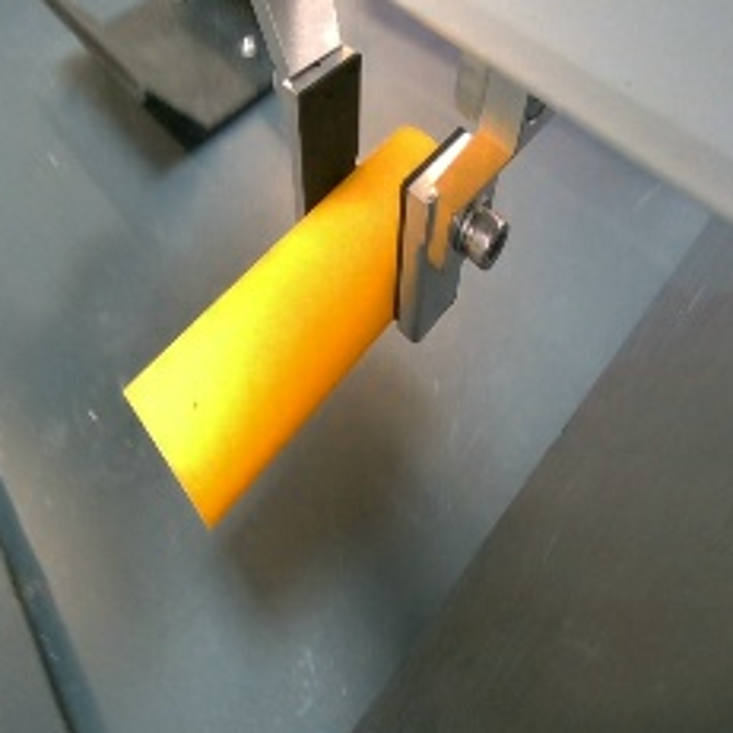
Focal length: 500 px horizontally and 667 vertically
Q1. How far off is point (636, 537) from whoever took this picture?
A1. About 124 millimetres from the camera.

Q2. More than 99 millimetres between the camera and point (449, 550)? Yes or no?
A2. yes

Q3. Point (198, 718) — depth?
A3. 146 millimetres or so.

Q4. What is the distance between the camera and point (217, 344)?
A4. Looks like 131 millimetres.

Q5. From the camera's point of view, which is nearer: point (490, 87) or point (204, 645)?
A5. It's point (490, 87).

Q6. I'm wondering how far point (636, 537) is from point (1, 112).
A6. They're about 352 millimetres apart.

